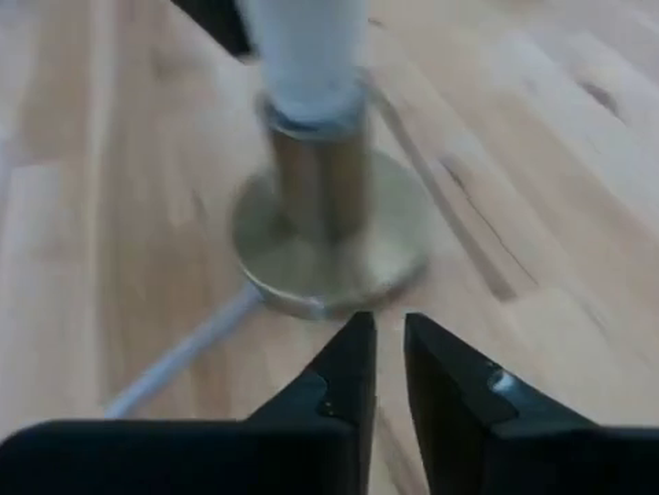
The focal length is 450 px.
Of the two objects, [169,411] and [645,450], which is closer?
[645,450]

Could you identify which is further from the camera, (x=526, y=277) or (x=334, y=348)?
(x=526, y=277)

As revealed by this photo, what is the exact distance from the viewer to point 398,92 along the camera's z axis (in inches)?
11.40

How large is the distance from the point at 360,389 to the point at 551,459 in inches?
1.16

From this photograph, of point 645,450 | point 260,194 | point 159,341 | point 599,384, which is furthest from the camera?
point 260,194

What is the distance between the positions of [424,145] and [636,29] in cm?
20.5

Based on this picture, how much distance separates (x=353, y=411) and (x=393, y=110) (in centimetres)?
24.5

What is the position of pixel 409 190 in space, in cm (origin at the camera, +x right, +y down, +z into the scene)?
(4.3, -3.0, 23.7)

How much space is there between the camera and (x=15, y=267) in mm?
225

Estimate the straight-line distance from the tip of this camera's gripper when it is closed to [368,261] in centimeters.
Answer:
10.2

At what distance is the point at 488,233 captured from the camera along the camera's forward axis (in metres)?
0.22

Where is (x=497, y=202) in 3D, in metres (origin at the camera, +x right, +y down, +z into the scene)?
(0.087, -0.023, 0.228)

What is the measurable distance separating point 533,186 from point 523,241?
1.52 inches

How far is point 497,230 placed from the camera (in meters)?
0.22

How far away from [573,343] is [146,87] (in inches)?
11.89

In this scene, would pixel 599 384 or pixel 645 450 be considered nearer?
pixel 645 450

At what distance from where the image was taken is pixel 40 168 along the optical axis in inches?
10.62

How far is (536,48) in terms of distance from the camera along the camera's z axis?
31.0 centimetres

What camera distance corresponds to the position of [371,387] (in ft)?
0.24

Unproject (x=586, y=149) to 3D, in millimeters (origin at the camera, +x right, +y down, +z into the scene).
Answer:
(146, -55, 246)

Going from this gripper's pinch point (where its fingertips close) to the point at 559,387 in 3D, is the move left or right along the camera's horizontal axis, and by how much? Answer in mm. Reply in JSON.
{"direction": "right", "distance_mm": 74}

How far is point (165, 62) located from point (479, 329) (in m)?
0.29

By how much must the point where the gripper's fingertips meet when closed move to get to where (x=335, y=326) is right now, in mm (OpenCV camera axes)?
(-13, 14, 84)

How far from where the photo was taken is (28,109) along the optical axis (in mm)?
307

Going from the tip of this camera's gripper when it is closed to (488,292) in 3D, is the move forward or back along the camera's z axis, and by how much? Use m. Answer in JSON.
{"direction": "forward", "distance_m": 0.088}

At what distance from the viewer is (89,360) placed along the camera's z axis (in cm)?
19.2

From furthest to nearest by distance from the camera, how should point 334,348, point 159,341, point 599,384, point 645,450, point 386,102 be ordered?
point 386,102, point 159,341, point 599,384, point 334,348, point 645,450
